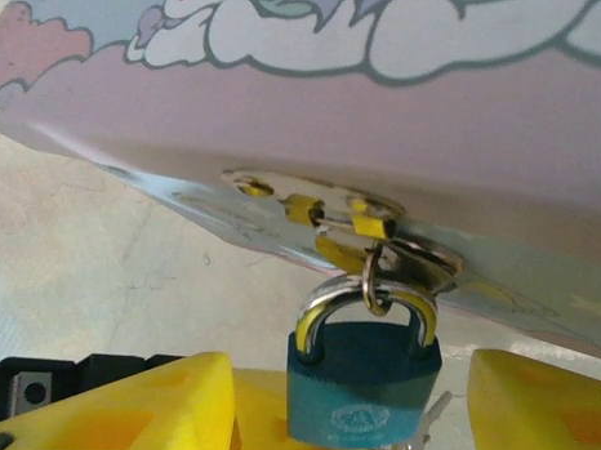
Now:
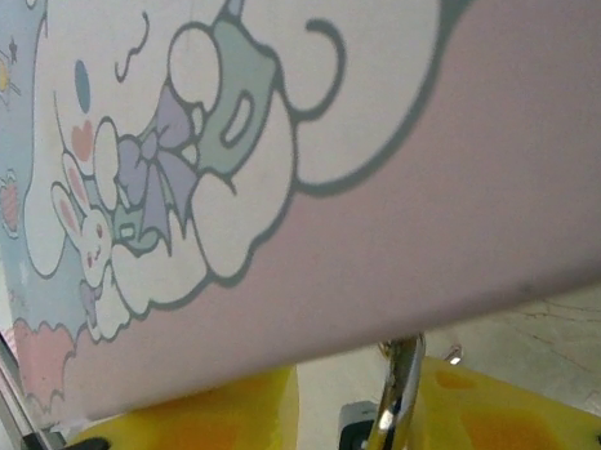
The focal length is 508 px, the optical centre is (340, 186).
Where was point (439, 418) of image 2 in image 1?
on the gripper
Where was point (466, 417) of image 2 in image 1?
on the gripper
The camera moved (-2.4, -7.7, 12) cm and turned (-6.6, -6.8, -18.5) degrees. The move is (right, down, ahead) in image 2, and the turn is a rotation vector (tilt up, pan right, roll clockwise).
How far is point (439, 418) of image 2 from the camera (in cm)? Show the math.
Same point in image 1: it moves with the camera, so can't triangulate
Depth ≈ 6.6 cm
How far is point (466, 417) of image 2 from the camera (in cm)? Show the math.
Same point in image 1: it moves with the camera, so can't triangulate
Depth ≈ 6.8 cm
